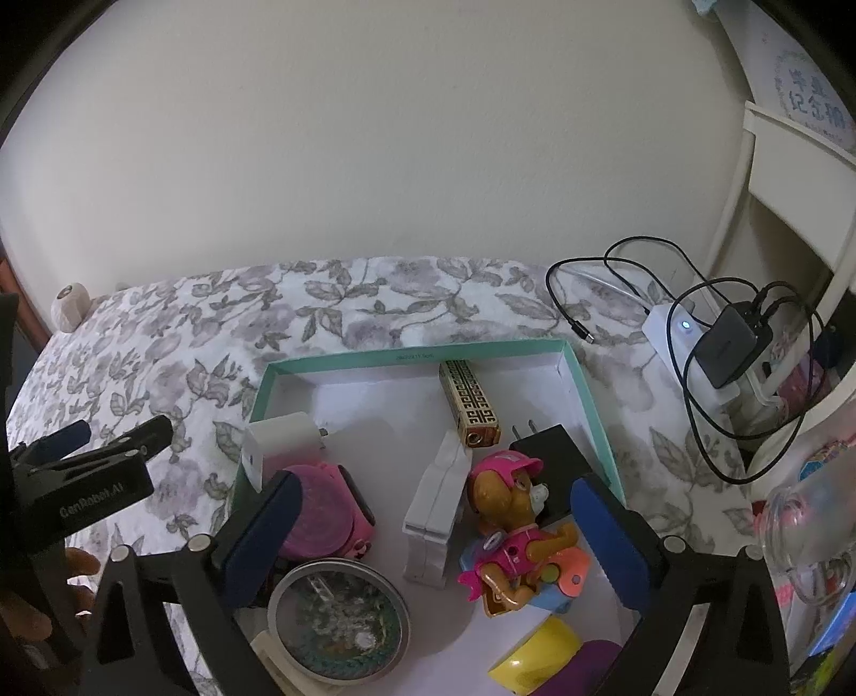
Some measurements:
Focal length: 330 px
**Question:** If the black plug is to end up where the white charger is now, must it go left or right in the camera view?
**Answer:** left

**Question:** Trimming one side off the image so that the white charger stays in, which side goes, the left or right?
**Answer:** right

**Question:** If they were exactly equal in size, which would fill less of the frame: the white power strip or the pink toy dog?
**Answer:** the white power strip

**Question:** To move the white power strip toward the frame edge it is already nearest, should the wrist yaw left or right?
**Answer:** left

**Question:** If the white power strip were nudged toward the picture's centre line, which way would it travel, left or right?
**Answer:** left

